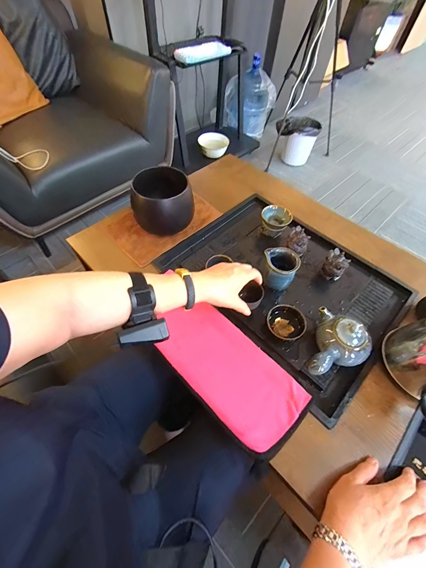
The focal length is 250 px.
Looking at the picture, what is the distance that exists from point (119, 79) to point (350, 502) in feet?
5.901

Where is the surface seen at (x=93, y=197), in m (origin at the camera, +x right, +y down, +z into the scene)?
(-0.562, -0.409, 1.185)

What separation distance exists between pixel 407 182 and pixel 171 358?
6.759ft

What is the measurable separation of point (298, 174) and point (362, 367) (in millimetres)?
1578

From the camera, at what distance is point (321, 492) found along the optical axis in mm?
370

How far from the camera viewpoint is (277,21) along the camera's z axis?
64.19 inches

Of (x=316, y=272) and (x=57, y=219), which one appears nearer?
(x=316, y=272)

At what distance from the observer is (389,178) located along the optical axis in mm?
1733

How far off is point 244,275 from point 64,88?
5.184 ft

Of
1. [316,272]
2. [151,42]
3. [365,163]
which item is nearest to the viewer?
[316,272]

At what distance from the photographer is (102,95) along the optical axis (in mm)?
1335

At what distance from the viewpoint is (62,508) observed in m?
0.198

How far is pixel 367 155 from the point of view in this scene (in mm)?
1918

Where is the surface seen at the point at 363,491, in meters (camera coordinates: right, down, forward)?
(0.202, 0.278, 0.337)

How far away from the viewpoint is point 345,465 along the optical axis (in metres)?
0.387

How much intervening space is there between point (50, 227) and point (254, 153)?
1437 mm

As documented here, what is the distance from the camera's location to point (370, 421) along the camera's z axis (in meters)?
0.421

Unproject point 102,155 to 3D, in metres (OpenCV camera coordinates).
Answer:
(-0.494, -0.578, 1.127)

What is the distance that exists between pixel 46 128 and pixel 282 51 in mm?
1594

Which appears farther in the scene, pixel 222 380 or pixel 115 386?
pixel 115 386

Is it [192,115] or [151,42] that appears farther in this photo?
[192,115]

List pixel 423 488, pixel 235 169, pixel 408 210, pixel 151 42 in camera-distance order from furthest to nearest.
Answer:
pixel 408 210 → pixel 151 42 → pixel 235 169 → pixel 423 488

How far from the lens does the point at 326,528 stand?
31.7 centimetres
